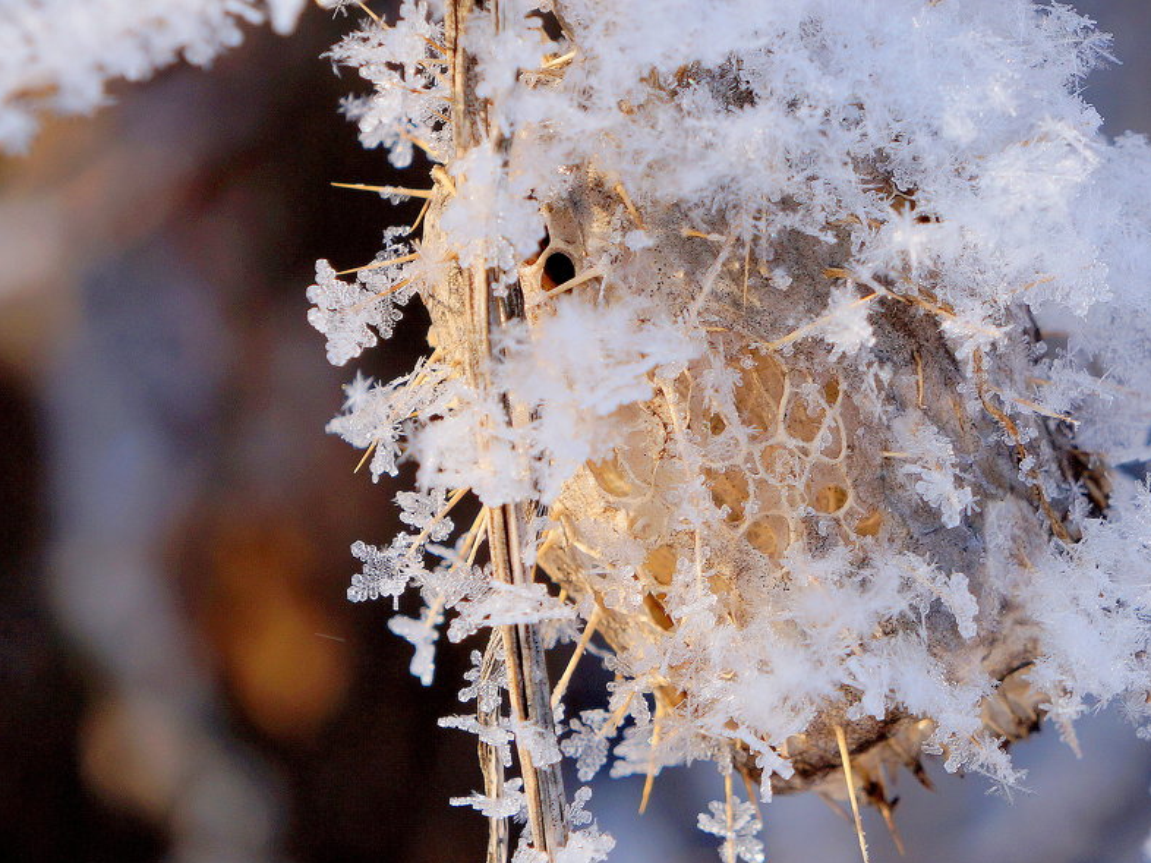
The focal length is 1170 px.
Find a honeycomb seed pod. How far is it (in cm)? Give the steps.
Pixel: (782, 469)
Opposite edges: (545, 211), (1025, 733)
Size in pixels = sqrt((1025 - 545)^2 + (733 - 211)^2) = 709 px
True size: about 3.5 cm
Distance = focal length * true size / size in pixels = 1170 * 3.5 / 709 = 5.8 cm
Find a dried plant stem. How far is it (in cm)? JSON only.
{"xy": [510, 513], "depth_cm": 5.3}
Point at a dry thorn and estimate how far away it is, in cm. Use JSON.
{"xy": [851, 793], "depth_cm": 6.1}
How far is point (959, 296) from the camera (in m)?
0.058
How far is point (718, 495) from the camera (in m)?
0.059
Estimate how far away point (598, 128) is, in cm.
5.4
